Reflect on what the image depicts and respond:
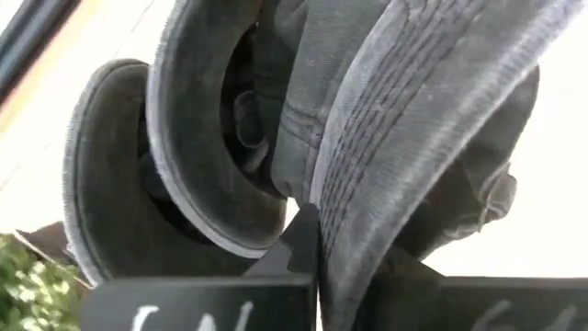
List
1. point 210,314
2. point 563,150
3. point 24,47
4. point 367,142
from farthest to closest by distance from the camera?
point 563,150
point 24,47
point 367,142
point 210,314

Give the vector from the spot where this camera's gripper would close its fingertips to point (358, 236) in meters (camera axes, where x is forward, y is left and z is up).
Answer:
(-0.043, -0.004, 0.004)

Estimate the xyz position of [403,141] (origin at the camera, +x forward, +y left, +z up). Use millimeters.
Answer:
(64, -23, 6)

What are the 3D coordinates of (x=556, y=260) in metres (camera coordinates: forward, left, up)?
(0.307, -0.271, -0.096)

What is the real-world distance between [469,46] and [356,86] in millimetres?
39

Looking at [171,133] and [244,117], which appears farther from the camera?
[244,117]

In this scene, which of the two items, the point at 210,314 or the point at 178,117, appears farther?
the point at 178,117

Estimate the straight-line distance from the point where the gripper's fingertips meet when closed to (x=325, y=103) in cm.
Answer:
4.6

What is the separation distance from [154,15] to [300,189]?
0.207 meters

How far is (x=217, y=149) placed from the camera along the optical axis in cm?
14.6

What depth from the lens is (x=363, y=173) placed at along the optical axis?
0.074 metres

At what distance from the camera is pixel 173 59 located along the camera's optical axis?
11.0 cm

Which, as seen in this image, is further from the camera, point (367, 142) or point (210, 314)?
point (367, 142)

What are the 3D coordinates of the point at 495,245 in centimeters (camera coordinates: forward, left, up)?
(30.2, -20.5, -8.0)

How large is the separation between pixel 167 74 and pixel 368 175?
0.276 feet

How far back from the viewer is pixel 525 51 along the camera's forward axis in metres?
0.046

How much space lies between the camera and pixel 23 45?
9.41 inches

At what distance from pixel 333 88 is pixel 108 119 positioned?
0.309 feet

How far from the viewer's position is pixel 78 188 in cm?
11.3

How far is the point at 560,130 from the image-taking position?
0.870 feet

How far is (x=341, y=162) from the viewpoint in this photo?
8.7cm

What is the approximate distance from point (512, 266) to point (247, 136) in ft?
1.044

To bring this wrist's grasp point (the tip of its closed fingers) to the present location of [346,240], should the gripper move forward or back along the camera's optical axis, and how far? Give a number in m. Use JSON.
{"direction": "back", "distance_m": 0.035}

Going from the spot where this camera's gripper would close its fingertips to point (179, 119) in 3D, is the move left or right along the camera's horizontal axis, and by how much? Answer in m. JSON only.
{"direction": "left", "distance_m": 0.058}

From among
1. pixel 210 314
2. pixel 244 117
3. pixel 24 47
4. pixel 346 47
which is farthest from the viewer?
pixel 24 47

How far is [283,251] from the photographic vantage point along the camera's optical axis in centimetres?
6.9

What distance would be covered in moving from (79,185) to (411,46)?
12.4 cm
